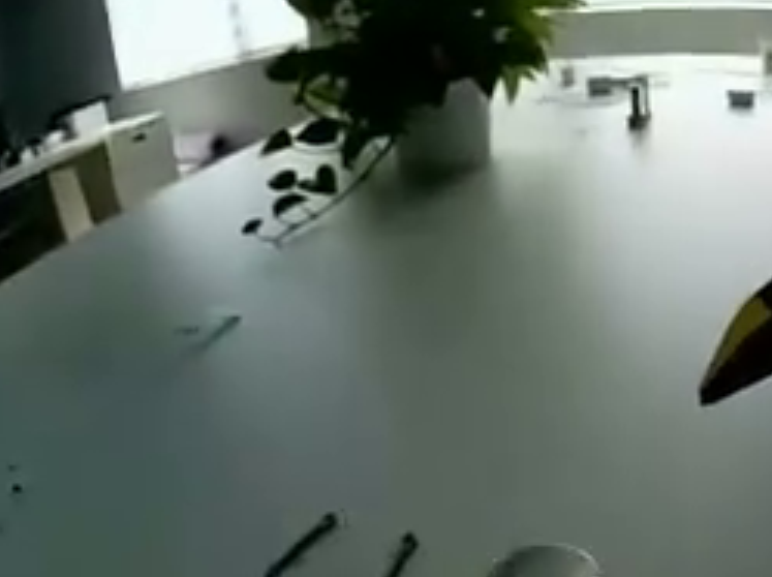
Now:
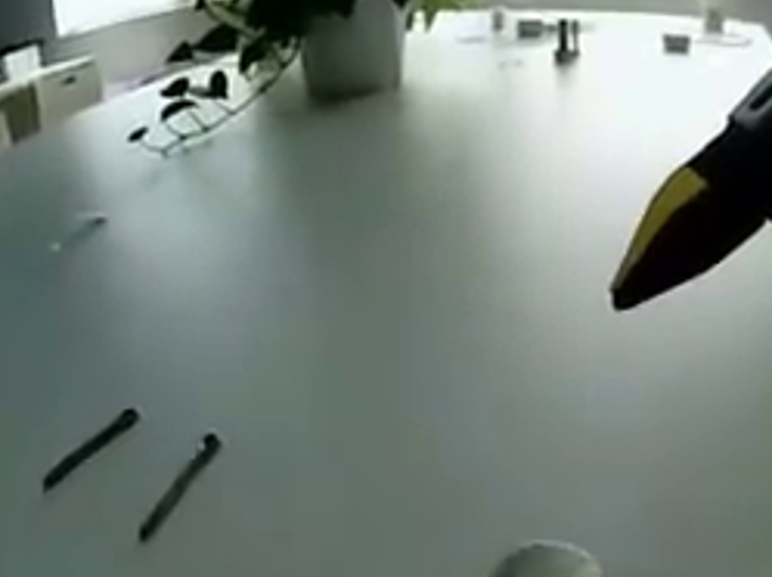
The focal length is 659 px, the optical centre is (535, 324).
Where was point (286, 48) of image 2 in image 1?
[384, 137]
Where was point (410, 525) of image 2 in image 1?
out of view
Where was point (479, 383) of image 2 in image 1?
[612, 475]
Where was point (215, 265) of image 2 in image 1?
[365, 366]
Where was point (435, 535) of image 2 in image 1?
out of view
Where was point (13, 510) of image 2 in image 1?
out of view
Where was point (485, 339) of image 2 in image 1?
[612, 436]
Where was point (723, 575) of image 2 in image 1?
out of view
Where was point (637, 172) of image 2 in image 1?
[719, 260]
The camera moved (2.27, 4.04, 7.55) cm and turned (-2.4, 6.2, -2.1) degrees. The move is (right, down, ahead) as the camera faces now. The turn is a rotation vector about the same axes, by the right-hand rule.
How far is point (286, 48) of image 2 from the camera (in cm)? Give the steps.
Same point in image 1: (384, 137)
Lens distortion: too large to triangulate
Depth ≈ 64.5 cm
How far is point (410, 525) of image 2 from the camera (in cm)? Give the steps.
Same point in image 1: out of view, so can't triangulate
Depth ≈ 19.5 cm
